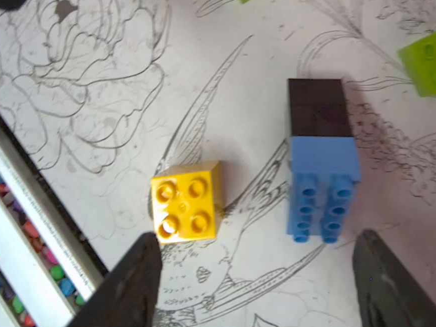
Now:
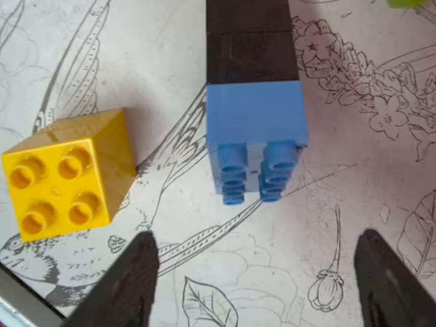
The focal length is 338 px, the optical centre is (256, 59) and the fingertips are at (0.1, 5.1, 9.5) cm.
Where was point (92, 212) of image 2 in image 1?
[205, 225]
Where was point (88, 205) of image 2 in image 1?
[203, 219]
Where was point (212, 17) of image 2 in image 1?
[292, 94]
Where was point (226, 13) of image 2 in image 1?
[301, 92]
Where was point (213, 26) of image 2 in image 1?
[292, 99]
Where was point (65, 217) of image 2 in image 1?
[187, 227]
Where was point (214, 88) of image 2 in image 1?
[294, 139]
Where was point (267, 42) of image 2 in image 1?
[329, 110]
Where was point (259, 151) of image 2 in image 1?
[326, 181]
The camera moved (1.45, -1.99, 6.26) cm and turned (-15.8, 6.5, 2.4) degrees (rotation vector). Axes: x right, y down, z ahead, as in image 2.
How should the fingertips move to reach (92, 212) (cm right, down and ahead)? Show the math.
Same point in image 1: (205, 225)
Lens distortion: small
Corrected for the turn = (205, 225) rotated by (15.8, -6.5, -2.4) degrees = (176, 126)
Shift in y = 126 - 212 = -86 px
Pixels from centre = 126 - 59 = 67 px
Depth = (focal length * move down - pixels from centre * move ahead) / shift = (338 * (-1.99) - 67 * 6.26) / (-86) = (-672.62 - 419.42) / (-86) = -1092.04 / (-86) = 12.7 cm
Right of the camera: about -6.2 cm
Down from the camera: about 5.4 cm
Offset = (right, down, depth) - fingertips = (-6.2, 5.4, 12.7) - (0.1, 5.1, 9.5) = (-6.3, 0.3, 3.2) cm
Would the fingertips close on that exact spot? no
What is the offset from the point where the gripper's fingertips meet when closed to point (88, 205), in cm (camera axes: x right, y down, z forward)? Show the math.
Same point in image 1: (203, 219)
Lens distortion: small
Corrected for the turn = (203, 219) rotated by (15.8, -6.5, -2.4) degrees = (173, 121)
Shift in x = 173 - 88 = 85 px
Pixels from centre = 173 - 256 = -83 px
Depth = (focal length * move right - pixels from centre * move ahead) / shift = (338 * 1.45 - (-83) * 6.26) / 85 = (490.1 - (-519.58)) / 85 = 1009.68 / 85 = 11.9 cm
Right of the camera: about -5.9 cm
Down from the camera: about 4.8 cm
Offset = (right, down, depth) - fingertips = (-5.9, 4.8, 11.9) - (0.1, 5.1, 9.5) = (-6.0, -0.3, 2.4) cm
Would the fingertips close on that exact spot? no
